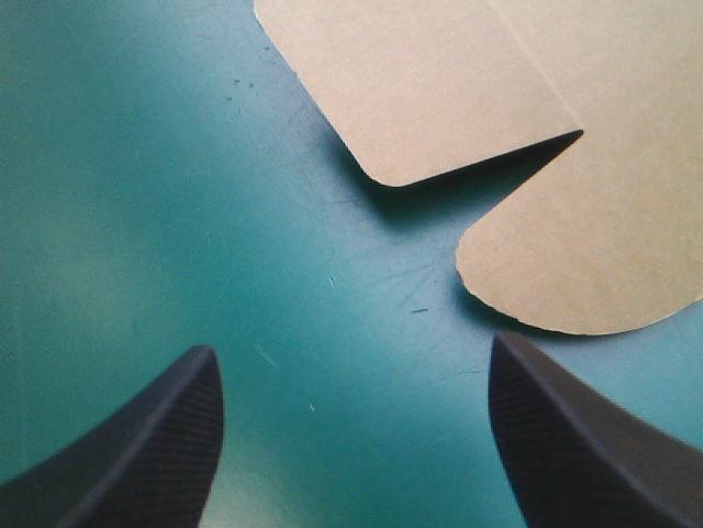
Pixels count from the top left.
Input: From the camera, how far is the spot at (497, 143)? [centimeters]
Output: I'd say 29.4 cm.
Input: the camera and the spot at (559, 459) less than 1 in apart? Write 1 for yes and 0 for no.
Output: 0
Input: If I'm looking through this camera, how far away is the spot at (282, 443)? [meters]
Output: Around 0.287 m.
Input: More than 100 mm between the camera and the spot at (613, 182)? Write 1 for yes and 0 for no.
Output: 1
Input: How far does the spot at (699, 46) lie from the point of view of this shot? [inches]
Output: I'd estimate 11.9 in.
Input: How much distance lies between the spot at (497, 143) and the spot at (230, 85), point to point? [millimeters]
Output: 178 mm or so.
